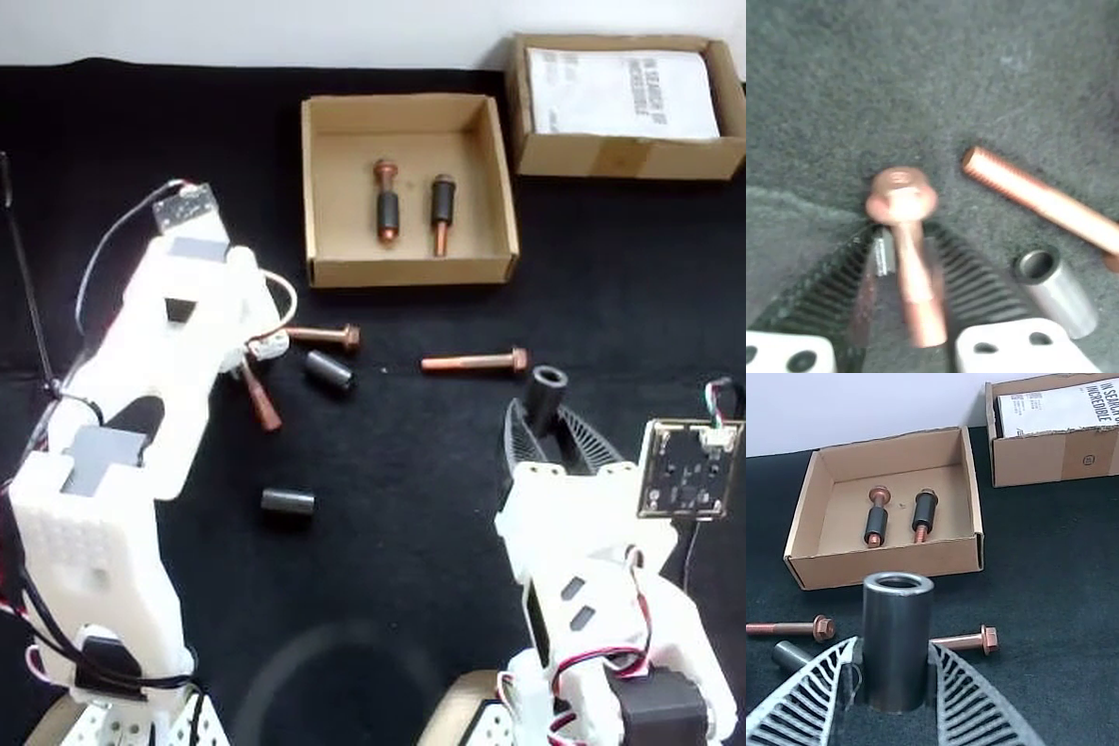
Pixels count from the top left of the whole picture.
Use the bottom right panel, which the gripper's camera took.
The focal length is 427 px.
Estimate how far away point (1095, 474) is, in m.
0.386
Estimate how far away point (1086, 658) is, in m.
0.279
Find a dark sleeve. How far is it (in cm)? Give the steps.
Location: (899, 642)
Endpoints: (864, 642), (928, 642)
Size in pixels = 928 - 864 = 64 px
True size ≈ 1.9 cm
Depth = focal length * true size / size in pixels = 427 * 1.9 / 64 = 12.7 cm
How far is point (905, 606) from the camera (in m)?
0.116
